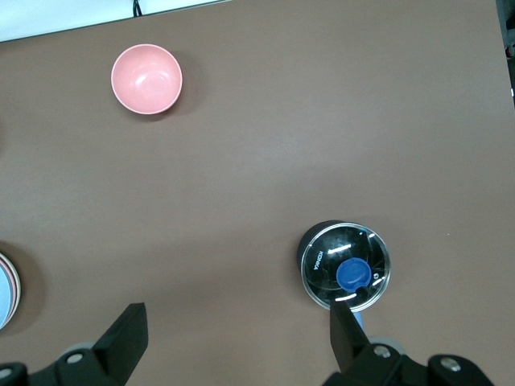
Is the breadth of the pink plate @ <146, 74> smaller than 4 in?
no
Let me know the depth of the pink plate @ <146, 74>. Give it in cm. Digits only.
63.8
